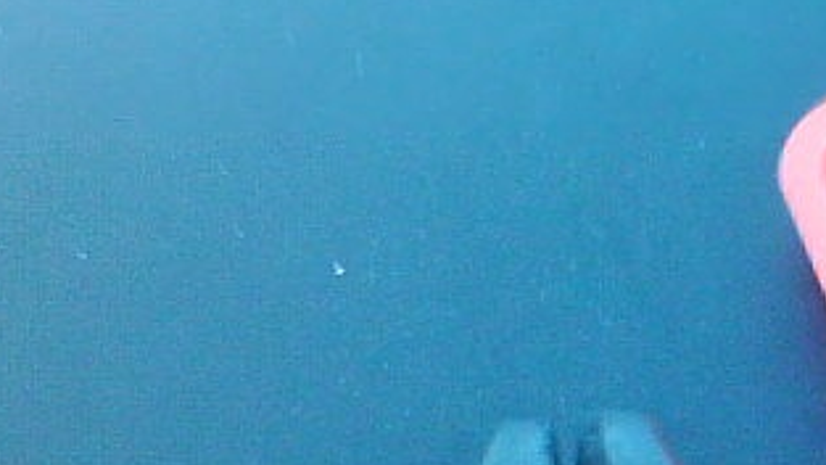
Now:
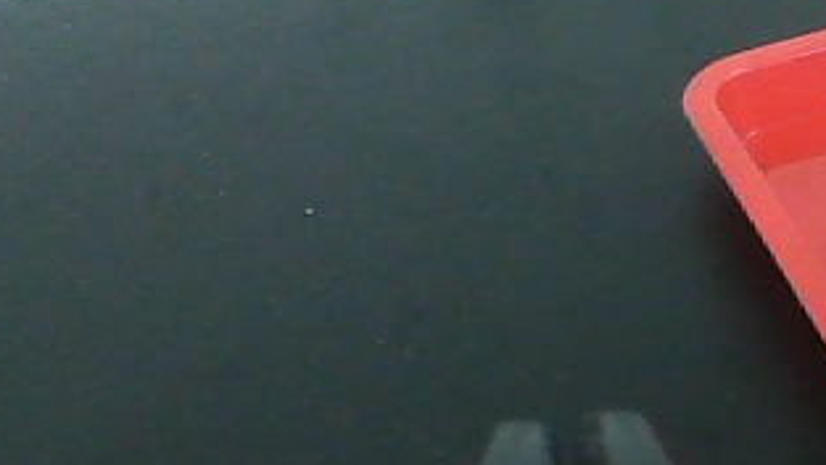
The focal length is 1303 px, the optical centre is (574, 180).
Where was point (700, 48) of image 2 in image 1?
[801, 28]
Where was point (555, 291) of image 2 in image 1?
hidden
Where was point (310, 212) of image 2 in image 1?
[338, 272]
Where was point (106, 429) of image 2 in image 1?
out of view
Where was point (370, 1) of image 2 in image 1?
out of view
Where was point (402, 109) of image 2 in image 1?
[444, 115]
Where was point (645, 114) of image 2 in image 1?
[732, 143]
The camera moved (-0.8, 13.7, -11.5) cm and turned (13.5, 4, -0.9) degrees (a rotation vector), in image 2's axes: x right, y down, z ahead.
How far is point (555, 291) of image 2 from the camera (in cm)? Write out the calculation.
In image 1: hidden, so can't triangulate
Depth by eye ≈ 51.9 cm
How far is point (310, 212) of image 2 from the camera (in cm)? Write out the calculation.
In image 1: (338, 272)
Lens distortion: small
Corrected for the turn = (338, 272) rotated by (-13.5, -4, 0.9) degrees = (225, 591)
Disparity in y = 591 - 212 = 379 px
Pixels from centre = 591 - 180 = 411 px
Depth = (focal length * move down - pixels from centre * move ahead) / disparity = (1303 * 13.7 - 411 * (-11.5)) / 379 = (17851.1 - (-4726.5)) / 379 = 22577.6 / 379 = 59.6 cm
